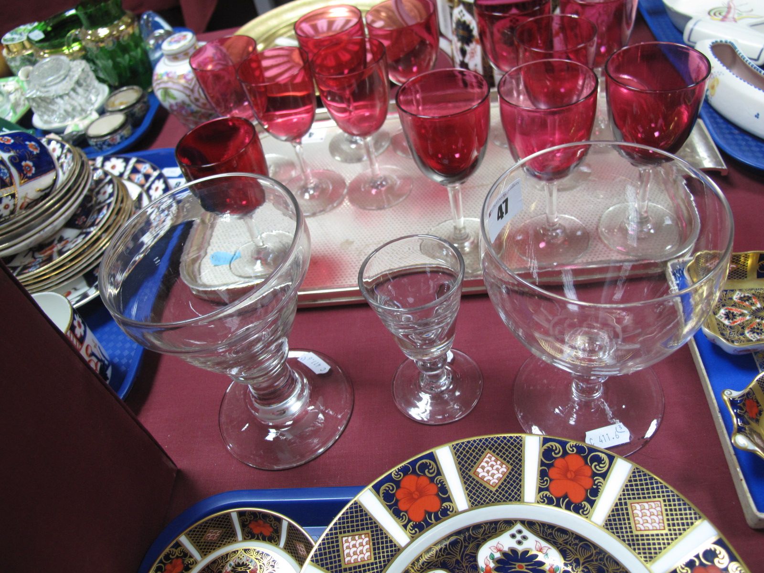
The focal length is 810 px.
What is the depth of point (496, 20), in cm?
67.2
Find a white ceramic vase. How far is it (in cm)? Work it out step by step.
Location: (181, 82)
Endpoints: (170, 36), (192, 127)
Apparent span = √((192 − 170)² + (127 − 36)²) = 94 px
True span ≈ 9.2 cm
Depth = focal length × true span ÷ apparent span = 810 × 9.2 ÷ 94 = 79.3 cm
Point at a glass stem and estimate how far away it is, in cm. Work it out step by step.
Location: (276, 389)
Endpoints: (277, 425), (281, 342)
Apparent span = √((281 − 277)² + (425 − 342)²) = 83 px
True span ≈ 5.6 cm
Depth = focal length × true span ÷ apparent span = 810 × 5.6 ÷ 83 = 54.7 cm
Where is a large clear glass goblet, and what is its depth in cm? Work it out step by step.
Location: (602, 295)
Endpoints: (577, 439), (627, 143)
Apparent span = √((627 − 577)² + (439 − 143)²) = 300 px
True span ≈ 18.3 cm
Depth = focal length × true span ÷ apparent span = 810 × 18.3 ÷ 300 = 49.4 cm
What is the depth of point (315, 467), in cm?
51.7
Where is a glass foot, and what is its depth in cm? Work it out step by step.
Location: (590, 416)
Endpoints: (514, 396), (663, 417)
Apparent span = √((663 − 514)² + (417 − 396)²) = 150 px
True span ≈ 9.4 cm
Depth = focal length × true span ÷ apparent span = 810 × 9.4 ÷ 150 = 50.8 cm
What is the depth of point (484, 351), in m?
0.560
